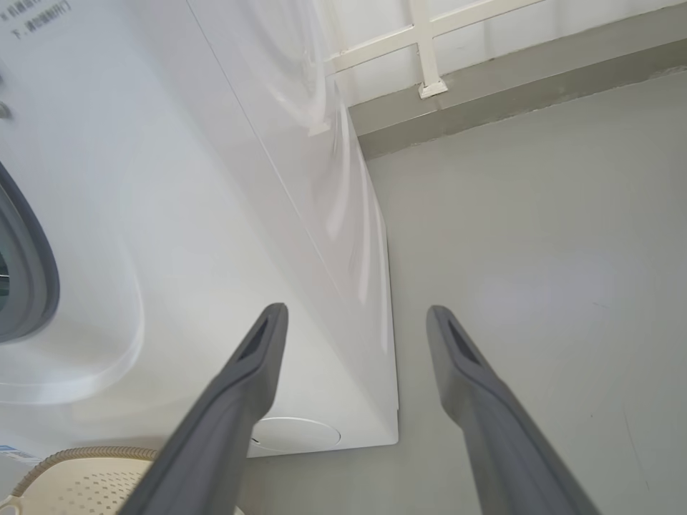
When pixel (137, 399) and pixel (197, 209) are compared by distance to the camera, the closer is pixel (197, 209).
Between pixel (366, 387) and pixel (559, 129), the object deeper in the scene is pixel (559, 129).
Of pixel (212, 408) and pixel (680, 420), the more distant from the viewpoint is pixel (680, 420).
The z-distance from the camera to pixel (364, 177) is 54 centimeters.
